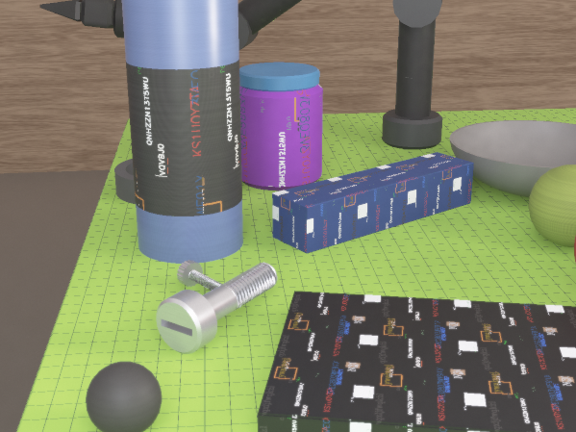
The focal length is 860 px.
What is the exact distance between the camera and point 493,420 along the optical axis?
1.449 feet

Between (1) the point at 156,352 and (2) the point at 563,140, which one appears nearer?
(1) the point at 156,352

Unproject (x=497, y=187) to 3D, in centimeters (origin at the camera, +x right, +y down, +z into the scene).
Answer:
(20.1, -2.8, 82.0)

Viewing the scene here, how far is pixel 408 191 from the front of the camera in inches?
29.76

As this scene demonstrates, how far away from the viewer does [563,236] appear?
68.9cm

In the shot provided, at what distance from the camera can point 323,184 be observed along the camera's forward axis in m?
0.74

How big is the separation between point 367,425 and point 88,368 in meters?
0.19

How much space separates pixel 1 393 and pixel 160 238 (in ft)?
4.33

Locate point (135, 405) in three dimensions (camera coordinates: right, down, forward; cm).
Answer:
(-7.9, 9.8, 44.0)

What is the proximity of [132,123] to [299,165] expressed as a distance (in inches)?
8.75

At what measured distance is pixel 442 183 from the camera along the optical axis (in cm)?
78.2

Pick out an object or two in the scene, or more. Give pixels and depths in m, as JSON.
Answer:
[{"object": "ball", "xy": [123, 399], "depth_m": 0.439}, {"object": "bolt", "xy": [194, 275], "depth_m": 0.631}, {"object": "book", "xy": [472, 382], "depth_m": 0.477}, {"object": "bowl", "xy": [537, 151], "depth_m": 0.924}]

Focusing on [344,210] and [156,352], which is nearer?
[156,352]

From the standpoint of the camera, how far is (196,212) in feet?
2.19

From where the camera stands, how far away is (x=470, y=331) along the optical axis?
53.4 cm

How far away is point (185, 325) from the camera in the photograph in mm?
533

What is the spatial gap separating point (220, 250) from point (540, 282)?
0.25 metres

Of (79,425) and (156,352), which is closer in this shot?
(79,425)
